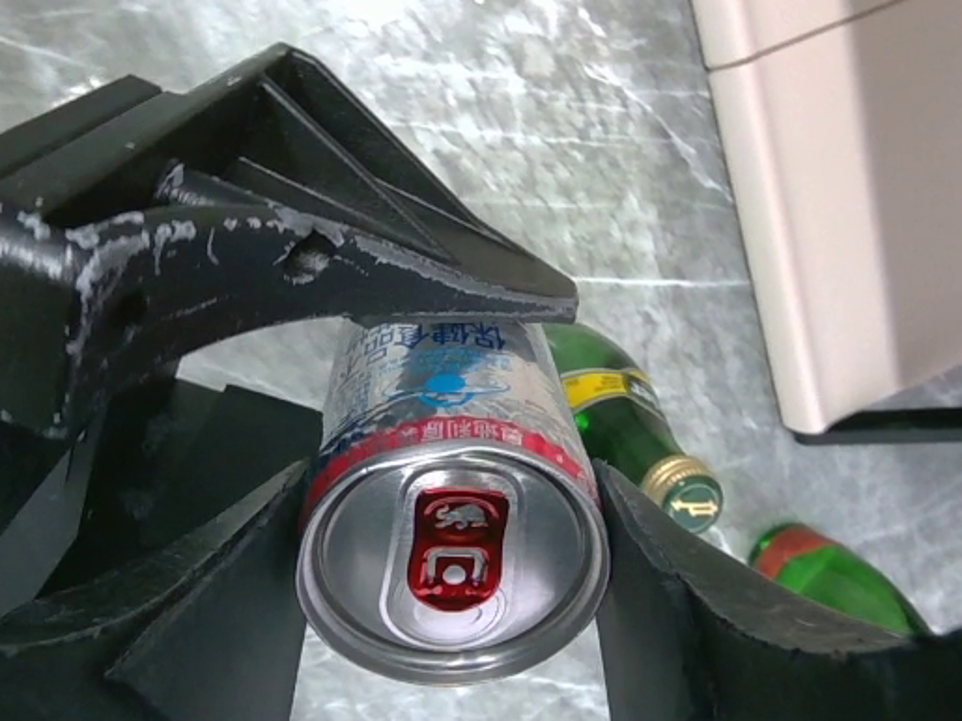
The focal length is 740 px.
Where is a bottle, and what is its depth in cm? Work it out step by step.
Pixel: (794, 555)
Endpoints: (761, 538), (921, 619)
Size in the image = √((921 - 761)² + (619 - 538)²) = 179 px
Physical size ≈ 10.8 cm
Distance from the camera = focal length · physical size / size in the image = 740 · 10.8 / 179 = 44.6 cm
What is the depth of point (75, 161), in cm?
8.1
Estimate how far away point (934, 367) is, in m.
0.473
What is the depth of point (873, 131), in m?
0.411
